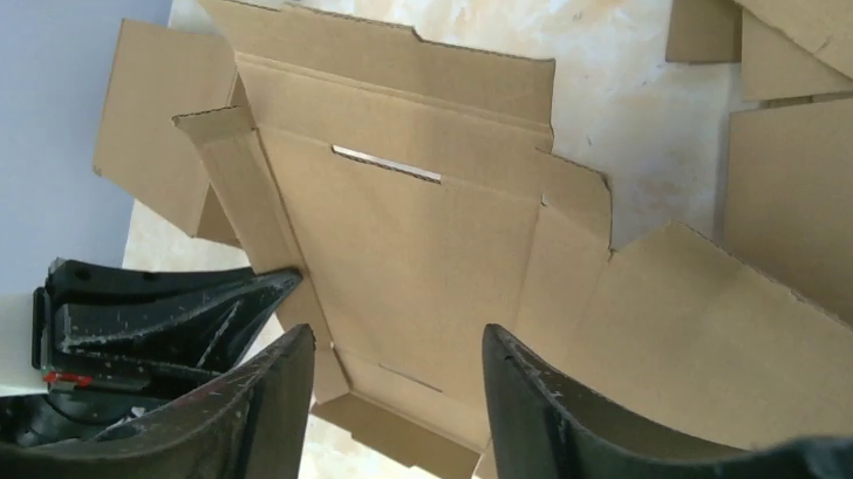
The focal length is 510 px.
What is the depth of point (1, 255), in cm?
60.9
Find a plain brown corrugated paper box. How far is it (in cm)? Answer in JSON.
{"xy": [454, 247], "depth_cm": 22.6}
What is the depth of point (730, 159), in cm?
24.5
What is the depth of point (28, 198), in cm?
61.4
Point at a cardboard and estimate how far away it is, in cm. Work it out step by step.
Pixel: (175, 77)
Edges: (162, 215), (197, 34)
Apparent size = √((197 - 162)² + (215 - 34)²) = 184 px
True size ≈ 18.1 cm
Distance = focal length · true size / apparent size = 510 · 18.1 / 184 = 50.2 cm
